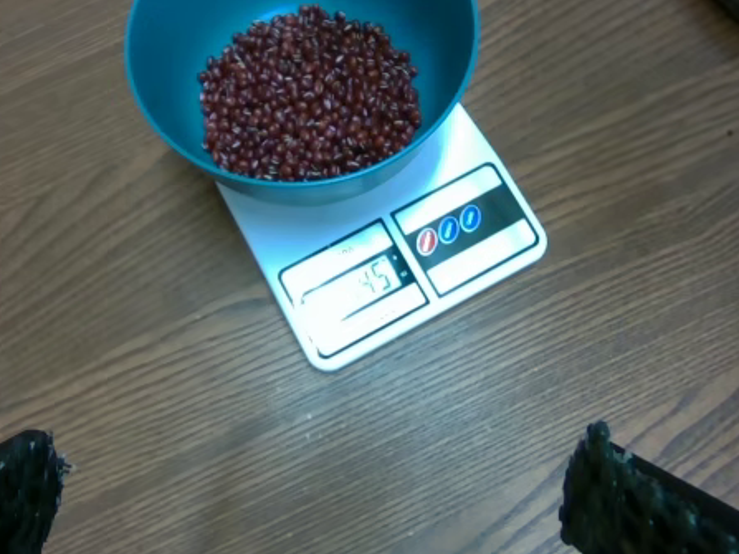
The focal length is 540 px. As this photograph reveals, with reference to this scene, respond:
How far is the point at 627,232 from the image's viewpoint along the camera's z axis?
1.090ft

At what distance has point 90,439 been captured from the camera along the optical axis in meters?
0.292

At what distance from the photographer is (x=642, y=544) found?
3.16 inches

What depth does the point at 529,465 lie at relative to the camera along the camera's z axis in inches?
11.58

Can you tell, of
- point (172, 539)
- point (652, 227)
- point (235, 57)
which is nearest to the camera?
point (172, 539)

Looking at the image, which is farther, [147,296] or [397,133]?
[147,296]

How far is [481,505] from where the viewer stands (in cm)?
28.8

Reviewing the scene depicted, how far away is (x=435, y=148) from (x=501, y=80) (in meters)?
0.082

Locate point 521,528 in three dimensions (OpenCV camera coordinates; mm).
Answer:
(78, 130, 286)

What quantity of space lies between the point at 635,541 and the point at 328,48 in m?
0.290

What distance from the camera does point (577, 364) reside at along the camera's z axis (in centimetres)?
31.0

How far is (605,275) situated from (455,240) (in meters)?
0.092

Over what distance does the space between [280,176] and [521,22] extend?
0.704ft

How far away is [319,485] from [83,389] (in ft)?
0.485

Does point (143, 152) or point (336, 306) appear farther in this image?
point (143, 152)

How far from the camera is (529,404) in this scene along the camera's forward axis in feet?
0.994

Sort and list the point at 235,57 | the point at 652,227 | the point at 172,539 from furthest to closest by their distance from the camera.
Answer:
1. the point at 652,227
2. the point at 235,57
3. the point at 172,539

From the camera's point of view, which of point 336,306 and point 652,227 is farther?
point 652,227

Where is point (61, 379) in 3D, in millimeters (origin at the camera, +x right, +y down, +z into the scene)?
(-181, 60, 301)

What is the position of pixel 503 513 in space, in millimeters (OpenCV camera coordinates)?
(69, 123, 287)

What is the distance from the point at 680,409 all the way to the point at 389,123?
22.0 centimetres

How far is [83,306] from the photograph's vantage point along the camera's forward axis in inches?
12.34

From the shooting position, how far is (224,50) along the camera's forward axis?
1.015 feet
